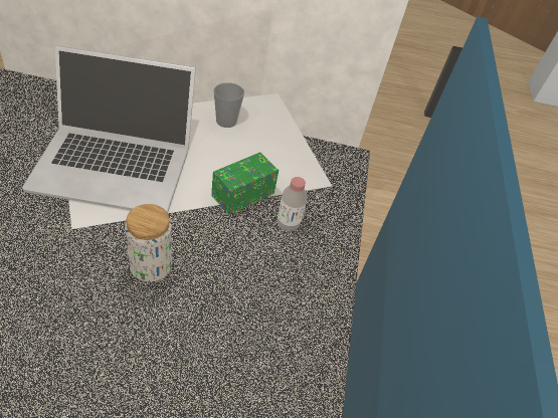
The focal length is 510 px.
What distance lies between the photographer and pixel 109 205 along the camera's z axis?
1.09 meters

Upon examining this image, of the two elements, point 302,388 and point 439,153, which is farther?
point 439,153

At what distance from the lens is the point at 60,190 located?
108.7cm

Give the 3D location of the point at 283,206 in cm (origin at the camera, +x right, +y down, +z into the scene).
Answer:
(0.7, -0.5, 108.4)

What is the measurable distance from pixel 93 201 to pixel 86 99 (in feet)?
0.89

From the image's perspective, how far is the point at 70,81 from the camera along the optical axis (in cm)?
116.3

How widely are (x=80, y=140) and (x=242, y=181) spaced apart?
430 mm

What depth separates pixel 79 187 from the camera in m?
1.10

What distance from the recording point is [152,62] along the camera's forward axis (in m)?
1.14

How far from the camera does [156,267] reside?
3.111 ft

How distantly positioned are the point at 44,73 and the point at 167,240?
120.7cm

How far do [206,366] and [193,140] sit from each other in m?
0.60

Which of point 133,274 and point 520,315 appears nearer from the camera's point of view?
point 520,315

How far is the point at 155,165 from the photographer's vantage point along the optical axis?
1180 mm

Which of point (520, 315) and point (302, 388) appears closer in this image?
point (520, 315)

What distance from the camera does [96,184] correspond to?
1.11m

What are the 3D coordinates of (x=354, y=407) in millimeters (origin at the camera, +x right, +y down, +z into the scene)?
(189, 504, 1331)
